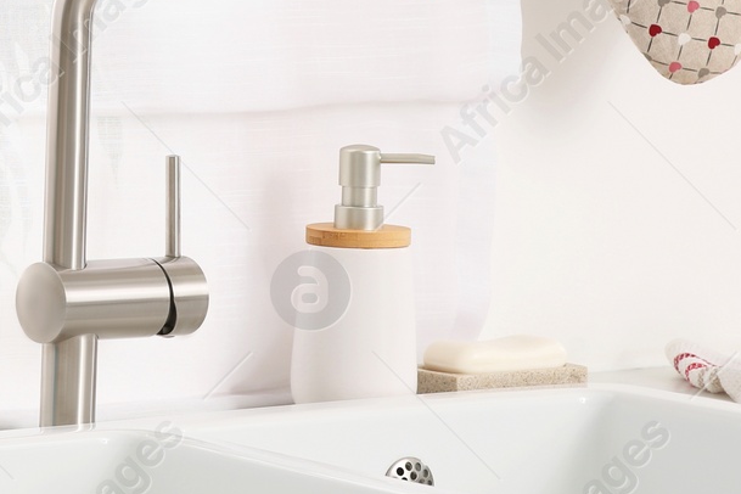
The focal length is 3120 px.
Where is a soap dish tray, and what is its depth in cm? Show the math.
Position in the image: (501, 379)
Endpoints: (419, 382), (587, 375)
Span in the image = √((587 − 419)² + (382 − 375)²) = 168 px
Physical span ≈ 11.6 cm
Distance = focal length × physical span / span in the image = 3120 × 11.6 / 168 = 215.4 cm
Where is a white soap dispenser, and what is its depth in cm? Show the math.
Position in the image: (357, 293)
Endpoints: (347, 398), (369, 147)
Span in the image = √((369 − 347)² + (398 − 147)²) = 252 px
Physical span ≈ 17.2 cm
Distance = focal length × physical span / span in the image = 3120 × 17.2 / 252 = 213.0 cm
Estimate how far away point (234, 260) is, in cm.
218.2
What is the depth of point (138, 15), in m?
2.145
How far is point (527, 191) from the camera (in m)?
2.331
